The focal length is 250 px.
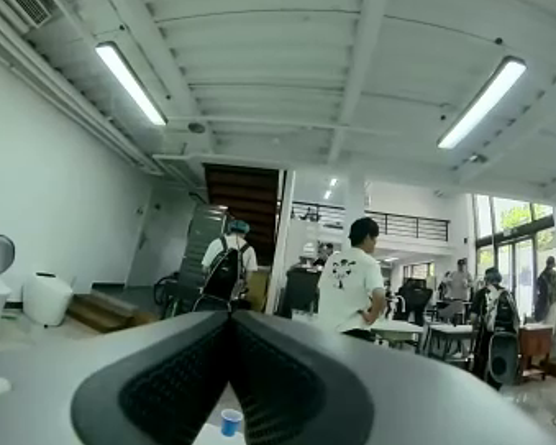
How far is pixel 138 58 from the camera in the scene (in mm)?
1740

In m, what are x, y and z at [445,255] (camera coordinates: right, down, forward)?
(3.753, 0.807, 5.208)

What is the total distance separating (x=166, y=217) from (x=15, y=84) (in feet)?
11.83

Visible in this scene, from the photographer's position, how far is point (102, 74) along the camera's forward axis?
1.94 metres

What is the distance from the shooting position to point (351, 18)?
1349mm

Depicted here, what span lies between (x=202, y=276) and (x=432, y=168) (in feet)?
11.27

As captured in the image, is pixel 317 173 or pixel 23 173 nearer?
pixel 23 173

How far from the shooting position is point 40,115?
176.2 cm

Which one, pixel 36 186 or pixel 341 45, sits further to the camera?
pixel 36 186

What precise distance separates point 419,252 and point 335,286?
4.63m

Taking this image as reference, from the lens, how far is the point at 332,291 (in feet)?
5.63

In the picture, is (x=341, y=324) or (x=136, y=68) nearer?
(x=341, y=324)

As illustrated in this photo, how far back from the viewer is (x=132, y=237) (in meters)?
3.98

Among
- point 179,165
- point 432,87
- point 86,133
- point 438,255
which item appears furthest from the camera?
point 438,255

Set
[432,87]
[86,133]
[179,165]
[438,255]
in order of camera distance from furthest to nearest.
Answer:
[438,255], [179,165], [86,133], [432,87]

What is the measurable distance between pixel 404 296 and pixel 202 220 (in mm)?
2995

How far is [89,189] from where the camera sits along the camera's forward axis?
9.120ft

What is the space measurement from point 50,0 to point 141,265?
444.2cm

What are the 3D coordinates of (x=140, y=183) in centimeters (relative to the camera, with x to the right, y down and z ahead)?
(-248.3, -67.4, 397.4)

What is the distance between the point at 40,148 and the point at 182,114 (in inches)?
68.42

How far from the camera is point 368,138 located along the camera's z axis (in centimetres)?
282.1

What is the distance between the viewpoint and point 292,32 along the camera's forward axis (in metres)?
1.51

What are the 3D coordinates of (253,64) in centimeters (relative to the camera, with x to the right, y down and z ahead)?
(-17.8, -135.9, 186.6)
